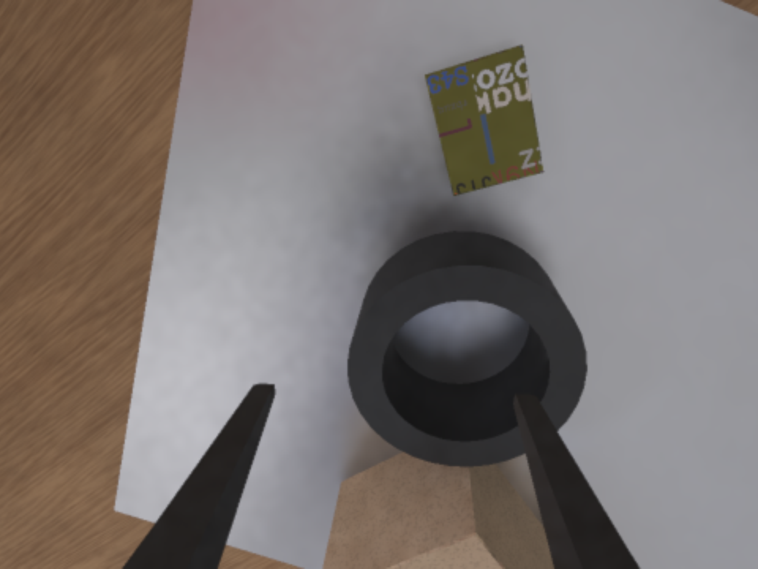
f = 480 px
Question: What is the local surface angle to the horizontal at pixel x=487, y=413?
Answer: 90°.

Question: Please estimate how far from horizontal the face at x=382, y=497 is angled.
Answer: 90°.

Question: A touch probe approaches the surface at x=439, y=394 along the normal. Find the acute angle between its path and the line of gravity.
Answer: 90°.

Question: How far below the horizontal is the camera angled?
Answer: 66°.

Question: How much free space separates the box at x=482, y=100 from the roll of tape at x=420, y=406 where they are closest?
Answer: 2 cm.

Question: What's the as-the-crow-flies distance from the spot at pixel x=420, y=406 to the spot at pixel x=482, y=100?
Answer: 15 cm.

